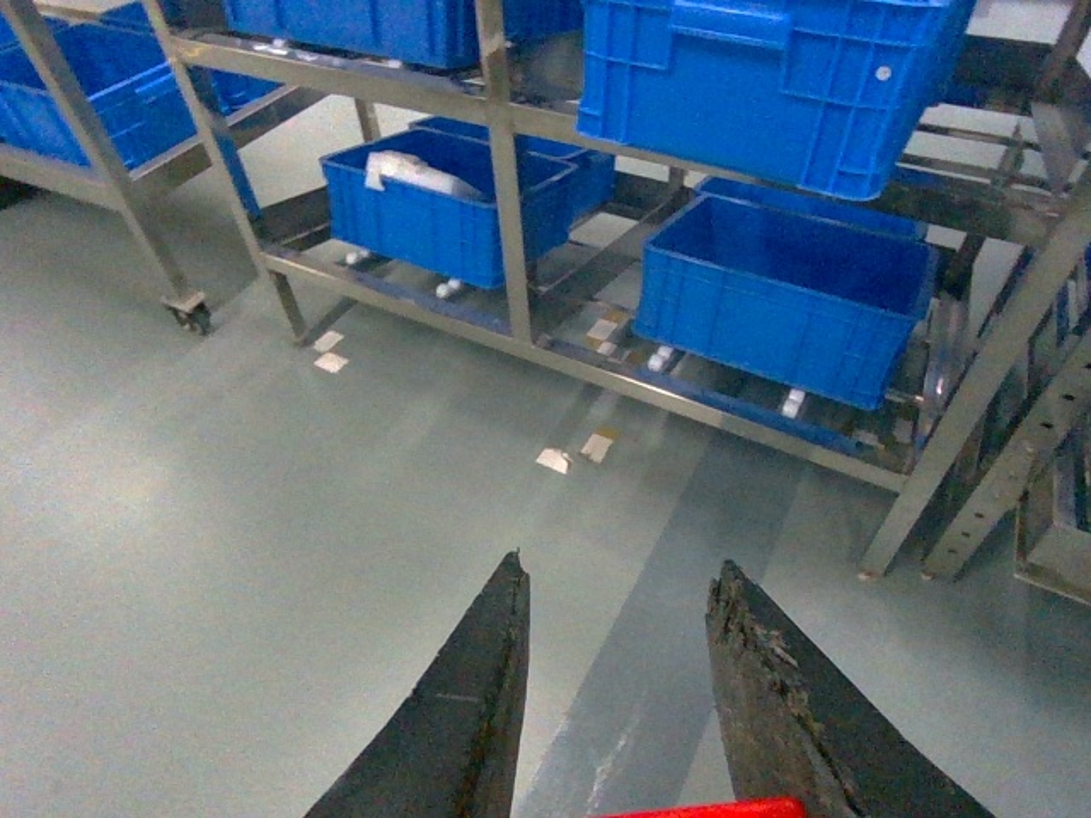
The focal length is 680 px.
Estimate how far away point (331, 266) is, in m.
1.366
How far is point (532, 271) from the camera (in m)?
1.083
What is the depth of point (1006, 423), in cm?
99.1
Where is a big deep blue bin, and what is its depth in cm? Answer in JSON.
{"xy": [805, 302], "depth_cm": 101.7}
